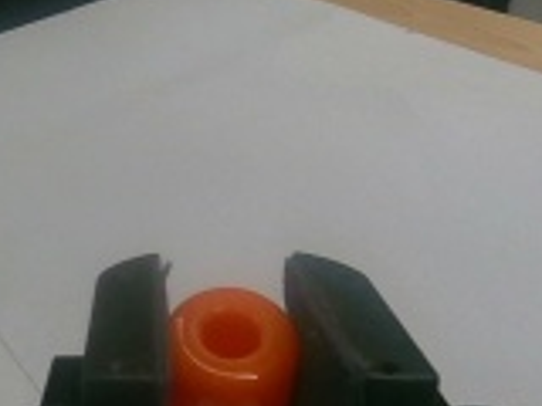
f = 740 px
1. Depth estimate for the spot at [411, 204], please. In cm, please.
About 30.7 cm
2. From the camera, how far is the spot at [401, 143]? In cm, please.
About 34.8 cm
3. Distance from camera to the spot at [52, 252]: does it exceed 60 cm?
No
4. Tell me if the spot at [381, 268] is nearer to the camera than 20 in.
Yes
